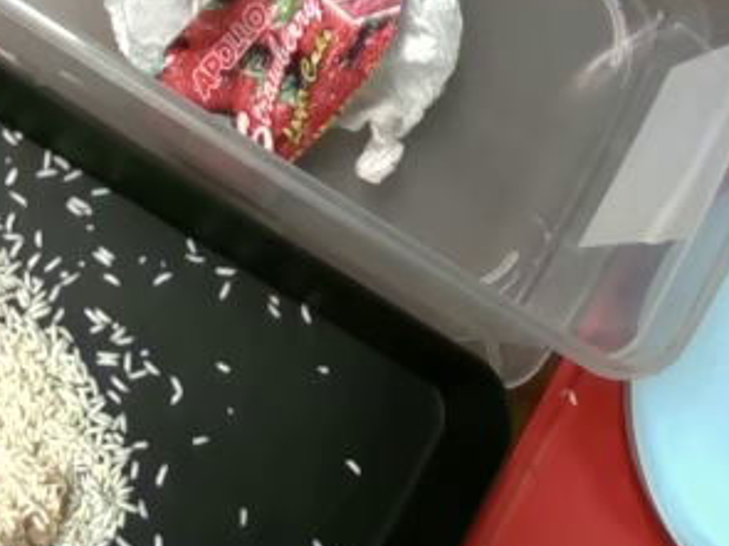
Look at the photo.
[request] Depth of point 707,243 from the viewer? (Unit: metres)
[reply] 0.219 metres
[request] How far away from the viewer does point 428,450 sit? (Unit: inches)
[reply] 11.6 inches
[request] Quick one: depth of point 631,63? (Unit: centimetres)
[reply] 32.5 centimetres
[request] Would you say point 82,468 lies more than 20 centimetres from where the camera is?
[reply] Yes
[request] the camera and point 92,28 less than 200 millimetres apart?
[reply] No
